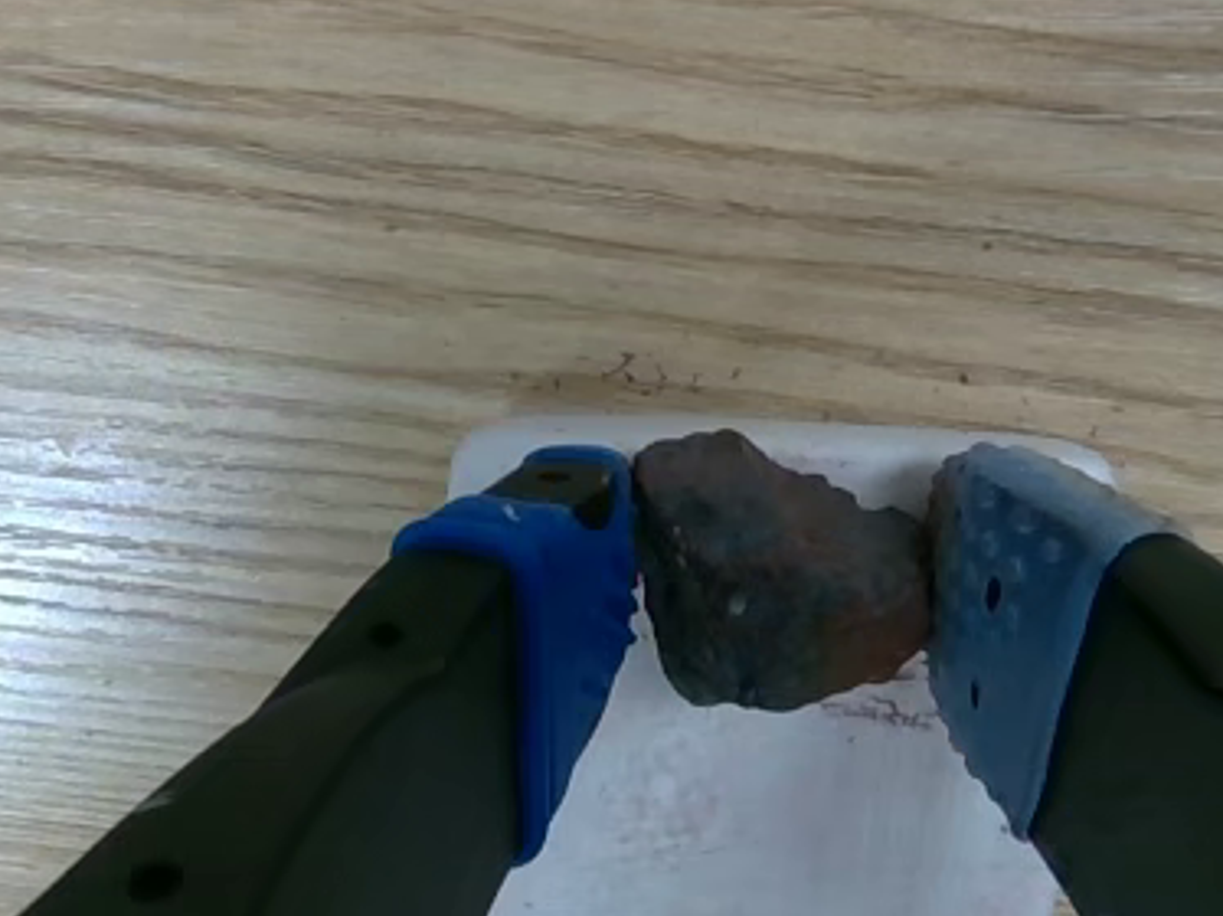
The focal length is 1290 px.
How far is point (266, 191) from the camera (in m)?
0.122
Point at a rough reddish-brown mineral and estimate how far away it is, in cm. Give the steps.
Location: (789, 593)
Endpoints: (642, 570), (927, 570)
Size in the image = 927 - 642 = 285 px
Real size ≈ 2.9 cm
Distance = focal length · real size / size in the image = 1290 · 2.9 / 285 = 13.1 cm
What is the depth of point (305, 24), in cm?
11.6
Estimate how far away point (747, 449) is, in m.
0.127
